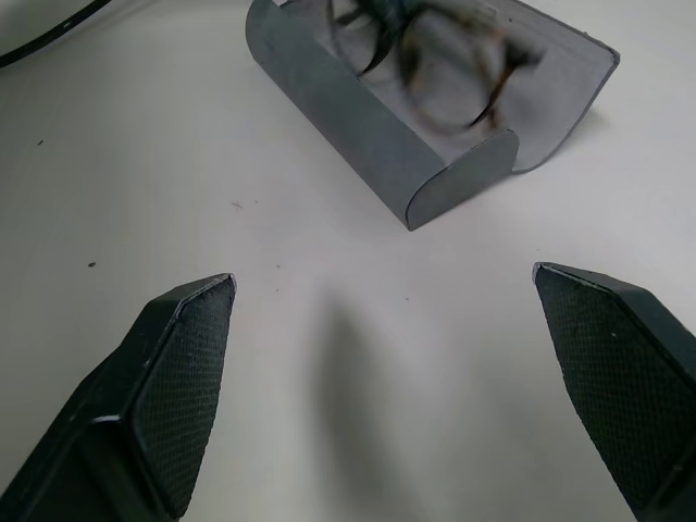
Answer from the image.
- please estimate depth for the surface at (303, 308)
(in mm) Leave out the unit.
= 155
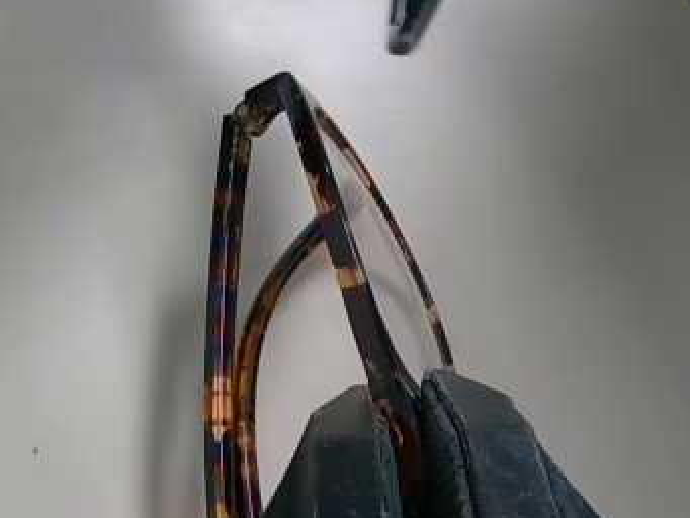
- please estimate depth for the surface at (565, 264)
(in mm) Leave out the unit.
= 152
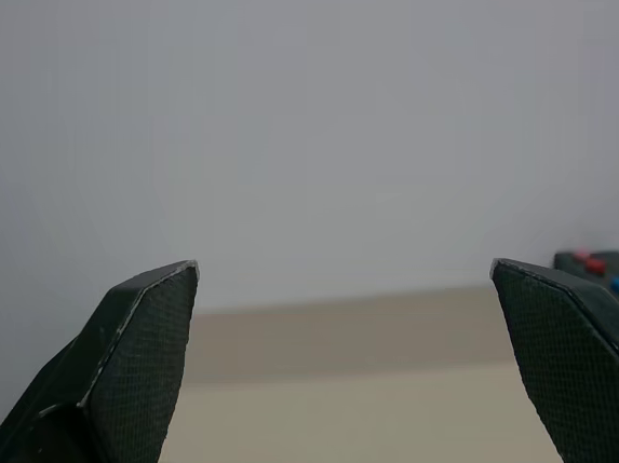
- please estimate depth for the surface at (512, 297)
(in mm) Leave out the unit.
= 93
